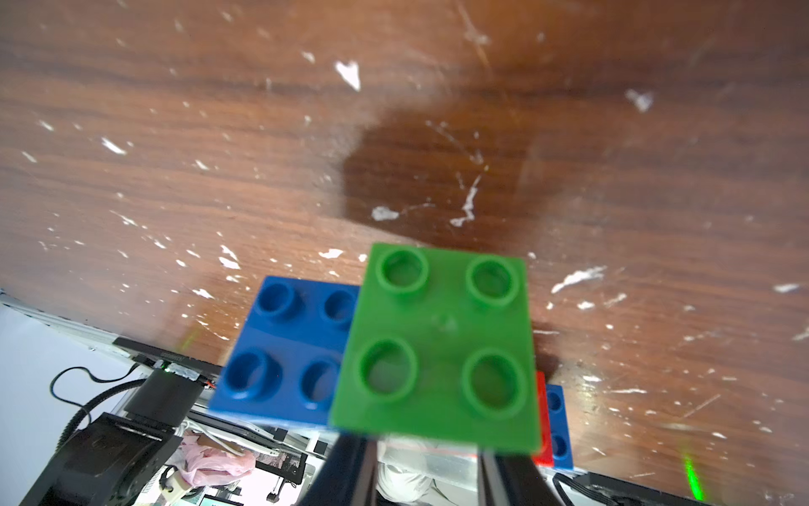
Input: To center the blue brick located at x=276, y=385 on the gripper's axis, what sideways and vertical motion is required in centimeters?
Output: left: 3.0 cm and up: 3.8 cm
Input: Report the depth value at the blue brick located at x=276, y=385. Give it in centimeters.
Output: 6.0 cm
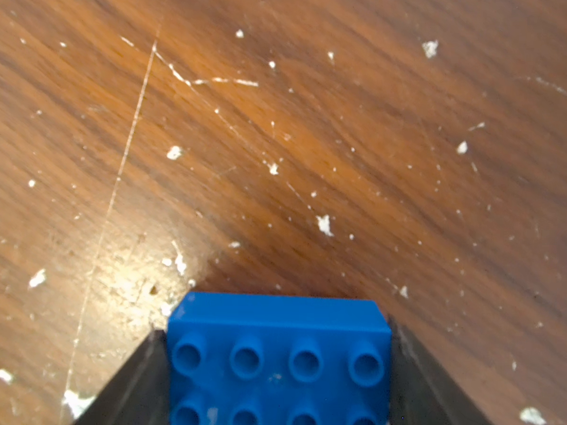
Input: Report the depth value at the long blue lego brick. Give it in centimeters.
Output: 8.8 cm
